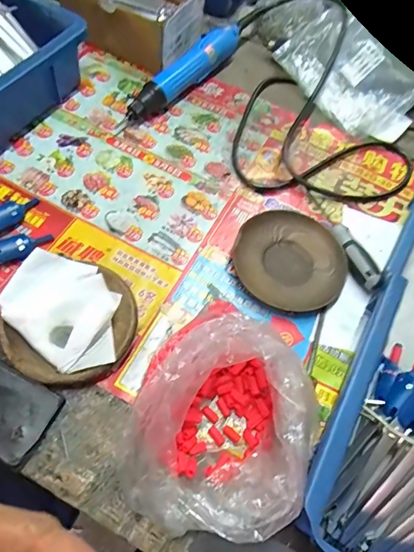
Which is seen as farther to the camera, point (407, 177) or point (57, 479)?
point (407, 177)

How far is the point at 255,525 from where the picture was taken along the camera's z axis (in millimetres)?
261

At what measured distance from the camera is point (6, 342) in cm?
32.6

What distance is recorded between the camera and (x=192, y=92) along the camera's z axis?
1.690 feet

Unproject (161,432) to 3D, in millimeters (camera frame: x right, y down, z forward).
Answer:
(-33, 113, 276)

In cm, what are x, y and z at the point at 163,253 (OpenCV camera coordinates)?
(-4.5, -2.3, 39.8)

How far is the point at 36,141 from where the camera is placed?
449mm

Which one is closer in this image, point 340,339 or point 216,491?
point 216,491

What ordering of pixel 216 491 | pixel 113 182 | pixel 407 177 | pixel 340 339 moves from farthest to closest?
pixel 407 177
pixel 113 182
pixel 340 339
pixel 216 491

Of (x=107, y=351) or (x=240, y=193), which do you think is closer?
(x=107, y=351)

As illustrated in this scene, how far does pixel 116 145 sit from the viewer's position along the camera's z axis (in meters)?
0.46

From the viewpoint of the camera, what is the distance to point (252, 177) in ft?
1.50

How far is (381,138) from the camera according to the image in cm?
49.9

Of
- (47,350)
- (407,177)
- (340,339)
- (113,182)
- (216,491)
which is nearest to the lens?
(216,491)

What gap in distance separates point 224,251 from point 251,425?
0.567 ft

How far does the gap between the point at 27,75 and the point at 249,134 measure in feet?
0.84

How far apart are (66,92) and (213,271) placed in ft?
0.98

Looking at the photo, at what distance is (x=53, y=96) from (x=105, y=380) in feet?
1.11

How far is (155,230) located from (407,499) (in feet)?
1.02

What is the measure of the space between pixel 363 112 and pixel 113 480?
51.5 cm

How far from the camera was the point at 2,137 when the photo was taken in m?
0.42

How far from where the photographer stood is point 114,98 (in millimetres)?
494

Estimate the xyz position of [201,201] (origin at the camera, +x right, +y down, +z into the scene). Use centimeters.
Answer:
(-0.6, -8.4, 43.4)
